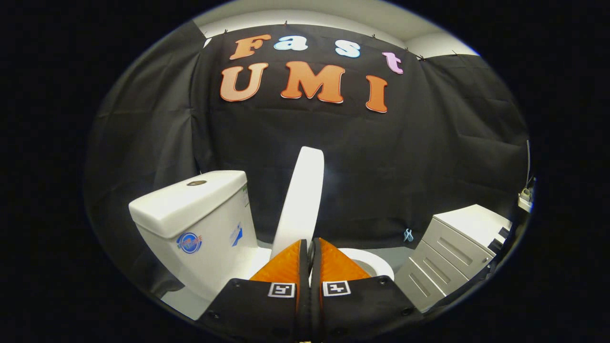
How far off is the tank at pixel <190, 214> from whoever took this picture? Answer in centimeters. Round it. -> The camera is 19 cm from the tank at pixel <190, 214>.
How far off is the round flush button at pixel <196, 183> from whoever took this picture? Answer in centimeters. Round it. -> The camera is 30 cm from the round flush button at pixel <196, 183>.
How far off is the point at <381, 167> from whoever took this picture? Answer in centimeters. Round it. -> The camera is 104 cm from the point at <381, 167>.
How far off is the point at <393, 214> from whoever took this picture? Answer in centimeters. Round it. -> The camera is 116 cm from the point at <393, 214>.
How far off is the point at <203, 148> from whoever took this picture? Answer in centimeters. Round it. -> The camera is 92 cm from the point at <203, 148>.
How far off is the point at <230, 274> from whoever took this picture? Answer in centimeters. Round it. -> The camera is 29 cm from the point at <230, 274>.
